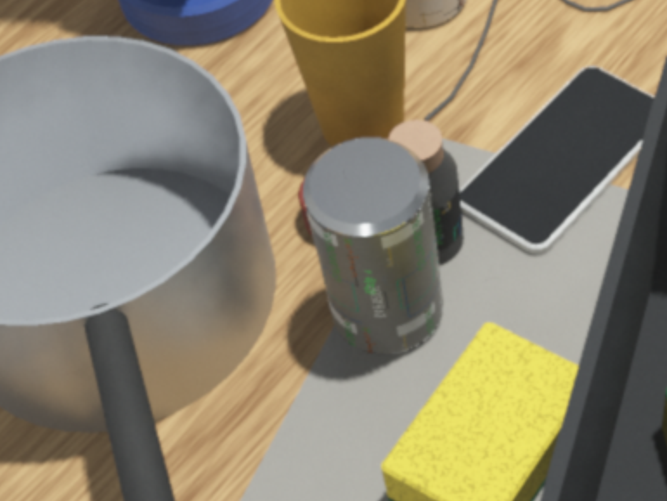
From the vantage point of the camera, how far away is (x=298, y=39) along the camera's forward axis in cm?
82.2

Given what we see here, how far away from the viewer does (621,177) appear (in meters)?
0.869

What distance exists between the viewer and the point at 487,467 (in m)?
0.716

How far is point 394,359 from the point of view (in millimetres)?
811

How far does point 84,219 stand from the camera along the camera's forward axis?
2.949 feet

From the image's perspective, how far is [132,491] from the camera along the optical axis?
0.628m

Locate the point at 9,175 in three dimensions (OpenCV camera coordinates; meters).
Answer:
(-0.197, -0.045, 0.889)

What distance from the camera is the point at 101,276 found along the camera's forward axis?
0.870 metres

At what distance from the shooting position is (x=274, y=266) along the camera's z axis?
855 millimetres

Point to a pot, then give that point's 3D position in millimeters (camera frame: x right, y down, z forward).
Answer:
(80,227), at (-156, -14, 895)
